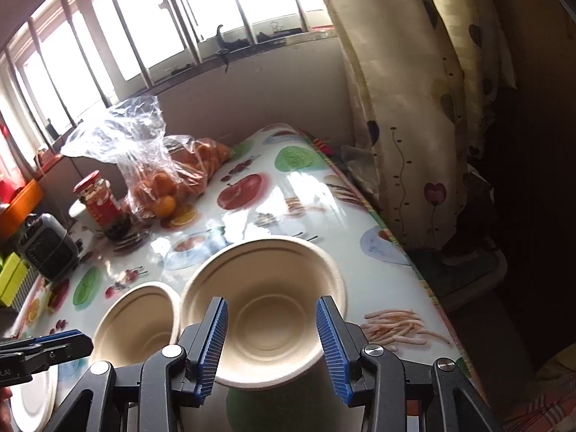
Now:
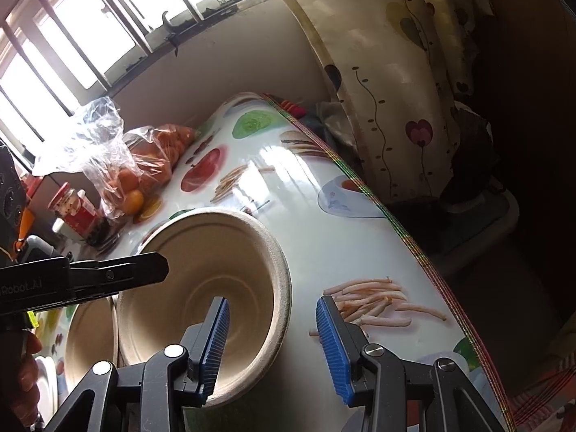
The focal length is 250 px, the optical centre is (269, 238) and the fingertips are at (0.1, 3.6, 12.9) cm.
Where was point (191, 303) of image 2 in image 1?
[243, 314]
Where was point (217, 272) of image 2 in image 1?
[274, 290]
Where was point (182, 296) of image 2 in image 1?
[236, 307]
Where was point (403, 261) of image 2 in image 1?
[422, 299]
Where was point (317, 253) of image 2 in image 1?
[359, 286]
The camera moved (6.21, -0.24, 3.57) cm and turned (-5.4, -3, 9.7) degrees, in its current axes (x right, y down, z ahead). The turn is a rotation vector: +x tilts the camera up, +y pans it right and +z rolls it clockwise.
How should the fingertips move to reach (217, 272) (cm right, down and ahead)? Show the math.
Same point in image 1: (274, 290)
Lens distortion: small
Corrected for the turn = (274, 290) rotated by (5.4, 3, -9.7) degrees = (294, 263)
Shift in x = 294 - 217 = 77 px
Pixels from centre = 294 - 269 = 25 px
Depth = (focal length * move right - pixels from centre * move ahead) / shift = (250 * 6.21 - 25 * 3.57) / 77 = (1552.5 - 89.25) / 77 = 1463.25 / 77 = 19.0 cm
Right of the camera: about -4.1 cm
Down from the camera: about 2.7 cm
From the fingertips = (right, down, depth) - fingertips = (-4.1, 2.7, 19.0) - (0.1, 3.6, 12.9) = (-4.2, -0.9, 6.1) cm
Is that point where the fingertips would close? no
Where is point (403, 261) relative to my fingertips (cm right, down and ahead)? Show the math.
Same point in image 1: (422, 299)
Lens distortion: too large to triangulate
Depth by eye: about 14.4 cm
Right of the camera: about 8.6 cm
Down from the camera: about 1.5 cm
From the fingertips = (right, down, depth) - fingertips = (8.6, 1.5, 14.4) - (0.1, 3.6, 12.9) = (8.5, -2.1, 1.5) cm
Is that point where the fingertips would close? no
